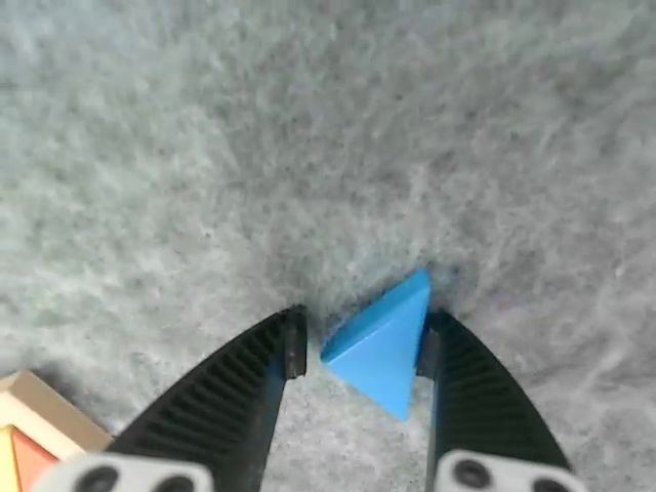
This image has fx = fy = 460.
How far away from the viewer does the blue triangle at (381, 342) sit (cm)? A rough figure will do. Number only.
11

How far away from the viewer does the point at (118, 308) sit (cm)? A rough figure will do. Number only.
11

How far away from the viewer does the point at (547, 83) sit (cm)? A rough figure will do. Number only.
8

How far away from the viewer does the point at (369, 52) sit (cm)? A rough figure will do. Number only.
8

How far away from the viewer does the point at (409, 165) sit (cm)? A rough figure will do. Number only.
9

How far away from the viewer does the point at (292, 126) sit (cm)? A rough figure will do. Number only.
9

